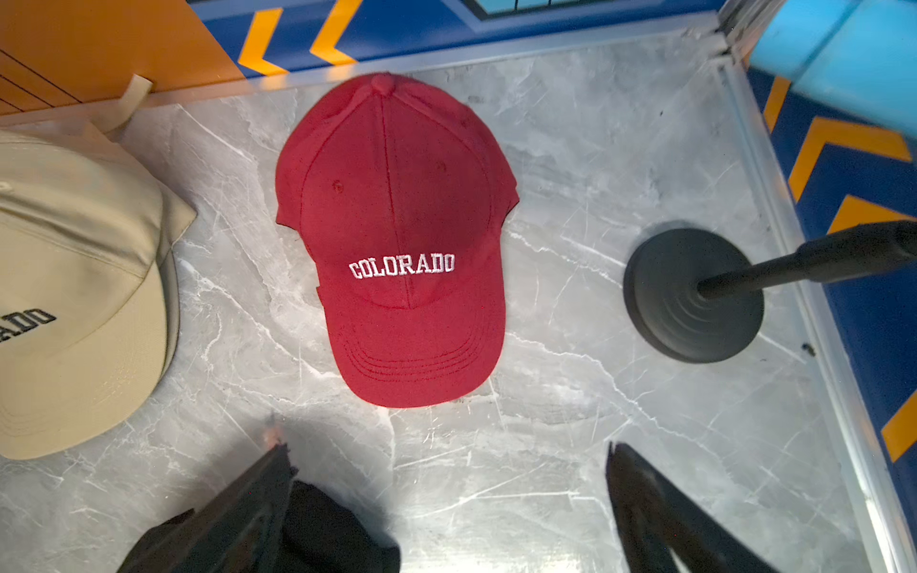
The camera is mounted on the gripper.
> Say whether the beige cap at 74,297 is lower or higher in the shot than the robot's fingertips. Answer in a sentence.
In the shot, the beige cap at 74,297 appears higher than the robot's fingertips.
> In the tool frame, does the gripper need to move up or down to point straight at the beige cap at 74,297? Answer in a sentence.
To aim directly at the beige cap at 74,297, the end effector must shift, in its own frame, down.
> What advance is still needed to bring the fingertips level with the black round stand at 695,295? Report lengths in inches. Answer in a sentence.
Counting only the direction the gripper points, the black round stand at 695,295 is ahead of the jaw tips by 7.2 inches.
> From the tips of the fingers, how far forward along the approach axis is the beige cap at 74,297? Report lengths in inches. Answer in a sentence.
The remaining forward travel before the fingers are even with the beige cap at 74,297 is 6.5 inches.
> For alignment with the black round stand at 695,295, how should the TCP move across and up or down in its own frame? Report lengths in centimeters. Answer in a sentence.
The sideways and vertical offset from the gripper's axis to the black round stand at 695,295 is 21.2 centimeters right and 4.7 centimeters down.
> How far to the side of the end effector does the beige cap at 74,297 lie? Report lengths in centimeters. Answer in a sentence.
The left-right offset of the beige cap at 74,297 with respect to the end effector is 30.9 centimeters left.
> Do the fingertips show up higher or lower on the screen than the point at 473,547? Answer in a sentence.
In the photo, the fingertips appear higher than the point at 473,547.
